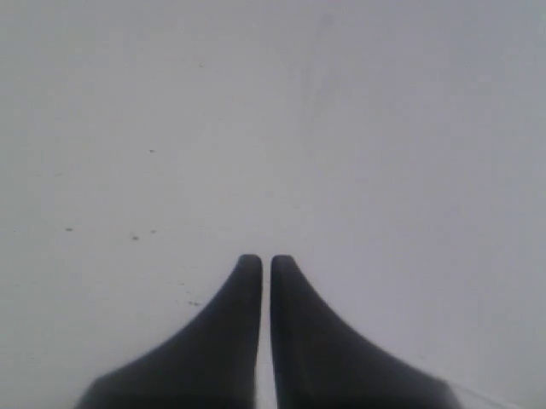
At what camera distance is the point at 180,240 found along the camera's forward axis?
663mm

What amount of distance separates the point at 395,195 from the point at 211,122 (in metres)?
0.336

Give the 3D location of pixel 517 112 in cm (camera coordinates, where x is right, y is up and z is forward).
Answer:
(39.7, 11.8, 68.6)

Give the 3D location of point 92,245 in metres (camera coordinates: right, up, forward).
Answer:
(-0.269, -0.091, 0.635)

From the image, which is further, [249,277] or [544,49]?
[544,49]

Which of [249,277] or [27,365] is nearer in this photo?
[249,277]

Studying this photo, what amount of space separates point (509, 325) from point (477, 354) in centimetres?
8.3

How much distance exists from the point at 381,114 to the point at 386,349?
0.393 meters

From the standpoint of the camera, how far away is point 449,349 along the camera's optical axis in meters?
0.745

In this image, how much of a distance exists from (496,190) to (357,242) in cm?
25.7

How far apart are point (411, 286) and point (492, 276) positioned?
0.527 ft

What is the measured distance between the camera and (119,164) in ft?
2.076

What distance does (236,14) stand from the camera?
2.076 feet

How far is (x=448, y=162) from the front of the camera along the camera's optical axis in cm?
71.0

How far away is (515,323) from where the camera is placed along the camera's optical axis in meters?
0.777

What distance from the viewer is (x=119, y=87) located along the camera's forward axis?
2.041ft

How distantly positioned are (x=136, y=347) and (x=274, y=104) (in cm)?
42.4

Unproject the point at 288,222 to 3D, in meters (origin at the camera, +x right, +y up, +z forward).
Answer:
(0.029, -0.062, 0.696)

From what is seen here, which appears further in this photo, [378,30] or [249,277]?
[378,30]

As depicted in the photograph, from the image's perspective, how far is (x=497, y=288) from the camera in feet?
2.534

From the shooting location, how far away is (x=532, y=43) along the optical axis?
0.667 meters
